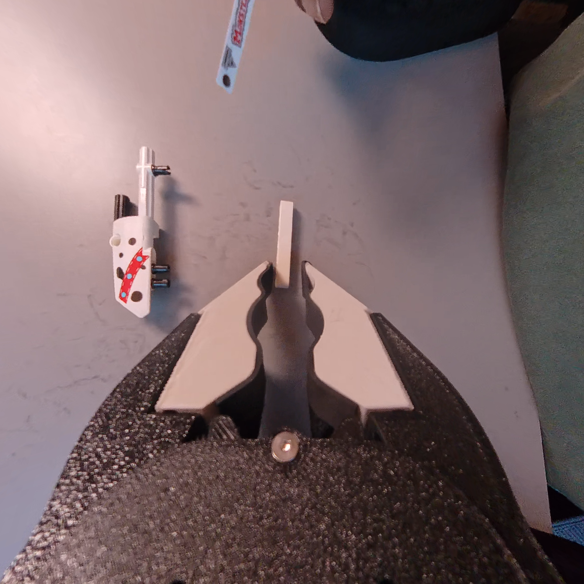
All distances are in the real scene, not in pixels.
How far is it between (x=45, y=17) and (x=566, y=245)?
0.35 metres

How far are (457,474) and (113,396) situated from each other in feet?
0.28

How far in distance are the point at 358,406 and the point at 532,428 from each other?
192mm

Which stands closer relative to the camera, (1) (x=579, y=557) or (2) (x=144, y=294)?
(2) (x=144, y=294)

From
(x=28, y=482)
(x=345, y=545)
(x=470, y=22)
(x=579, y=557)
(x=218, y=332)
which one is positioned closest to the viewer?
(x=345, y=545)

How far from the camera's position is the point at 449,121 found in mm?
190

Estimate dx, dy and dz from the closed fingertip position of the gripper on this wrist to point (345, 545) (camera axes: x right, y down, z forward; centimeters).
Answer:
(0.9, 5.6, -11.3)

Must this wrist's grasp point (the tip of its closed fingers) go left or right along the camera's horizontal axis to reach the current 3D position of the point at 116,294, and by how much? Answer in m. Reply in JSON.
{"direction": "left", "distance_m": 0.092}

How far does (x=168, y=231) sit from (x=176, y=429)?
0.403ft

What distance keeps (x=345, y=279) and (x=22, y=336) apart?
0.18 metres

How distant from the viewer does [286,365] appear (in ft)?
0.49

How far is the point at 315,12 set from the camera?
0.13 m

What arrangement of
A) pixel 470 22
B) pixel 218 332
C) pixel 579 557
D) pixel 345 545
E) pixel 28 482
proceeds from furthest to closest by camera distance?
pixel 470 22 → pixel 579 557 → pixel 28 482 → pixel 218 332 → pixel 345 545

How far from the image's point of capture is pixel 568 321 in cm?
15.2

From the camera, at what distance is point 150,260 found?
0.427 feet

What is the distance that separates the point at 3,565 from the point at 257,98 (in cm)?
29.0

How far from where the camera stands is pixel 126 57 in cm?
15.6

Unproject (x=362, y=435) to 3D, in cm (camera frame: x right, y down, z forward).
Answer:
(1.7, 3.5, 6.0)

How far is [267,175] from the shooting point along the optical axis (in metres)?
0.16

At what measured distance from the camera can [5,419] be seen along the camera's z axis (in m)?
0.12

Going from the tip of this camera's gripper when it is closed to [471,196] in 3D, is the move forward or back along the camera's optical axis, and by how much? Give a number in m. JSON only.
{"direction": "forward", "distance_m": 0.032}

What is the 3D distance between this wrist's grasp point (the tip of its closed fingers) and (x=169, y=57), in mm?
161

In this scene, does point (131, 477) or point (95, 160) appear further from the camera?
point (95, 160)

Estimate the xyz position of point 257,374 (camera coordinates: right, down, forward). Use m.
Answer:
(-0.010, 0.025, 0.073)

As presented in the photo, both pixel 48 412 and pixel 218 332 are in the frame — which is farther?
pixel 48 412

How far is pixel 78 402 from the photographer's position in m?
0.13

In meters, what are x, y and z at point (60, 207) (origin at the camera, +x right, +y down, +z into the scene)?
(-0.132, -0.048, 0.140)
